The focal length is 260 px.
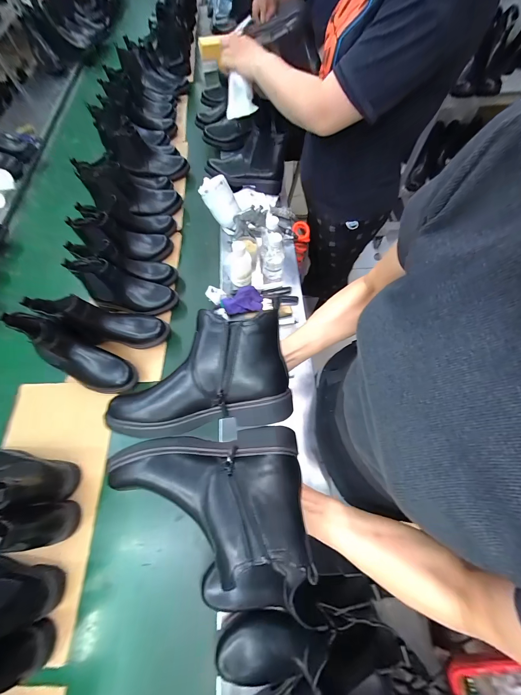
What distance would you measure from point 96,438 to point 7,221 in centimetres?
90.8

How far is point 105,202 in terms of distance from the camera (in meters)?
0.711

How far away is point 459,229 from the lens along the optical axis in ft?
0.626

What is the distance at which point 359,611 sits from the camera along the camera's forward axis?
34.6 cm

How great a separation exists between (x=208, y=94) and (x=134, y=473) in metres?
1.516

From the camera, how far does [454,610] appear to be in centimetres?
25.4

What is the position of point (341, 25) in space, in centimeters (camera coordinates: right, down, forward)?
(16.2, -64.4, 51.3)

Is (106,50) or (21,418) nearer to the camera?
(21,418)

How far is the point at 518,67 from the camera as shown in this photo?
112.4cm

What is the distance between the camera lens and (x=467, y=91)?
3.350 ft

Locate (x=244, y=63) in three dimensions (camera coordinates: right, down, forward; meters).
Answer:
(-0.038, -0.676, 0.609)

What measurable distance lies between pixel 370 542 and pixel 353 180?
30.73 inches

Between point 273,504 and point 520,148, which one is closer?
point 520,148

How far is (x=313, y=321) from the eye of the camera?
16.72 inches

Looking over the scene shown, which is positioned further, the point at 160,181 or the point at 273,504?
the point at 160,181

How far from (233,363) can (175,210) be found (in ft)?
2.588

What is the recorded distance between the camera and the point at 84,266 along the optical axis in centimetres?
66.0

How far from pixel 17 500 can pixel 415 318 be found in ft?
2.206

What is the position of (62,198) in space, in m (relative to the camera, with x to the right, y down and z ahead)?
(-0.792, -0.594, 1.023)

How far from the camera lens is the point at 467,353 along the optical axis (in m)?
0.181

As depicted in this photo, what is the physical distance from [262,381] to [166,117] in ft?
4.456

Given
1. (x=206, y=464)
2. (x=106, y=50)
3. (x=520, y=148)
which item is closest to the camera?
(x=520, y=148)

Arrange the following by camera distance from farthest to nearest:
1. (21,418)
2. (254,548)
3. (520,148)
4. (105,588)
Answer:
(21,418) > (105,588) > (254,548) > (520,148)
